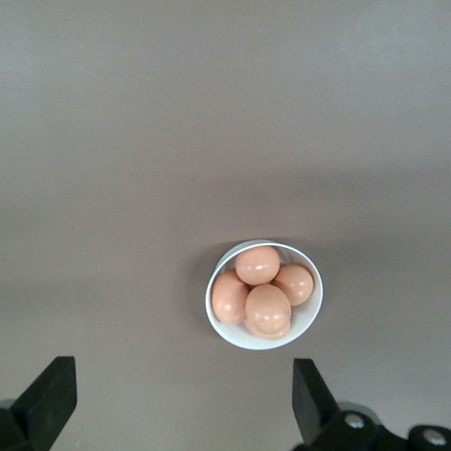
side offset the bowl at [234, 330] (mm): 35 to the right
fingertips to the bowl at [234, 330] along approach axis (mm): 209
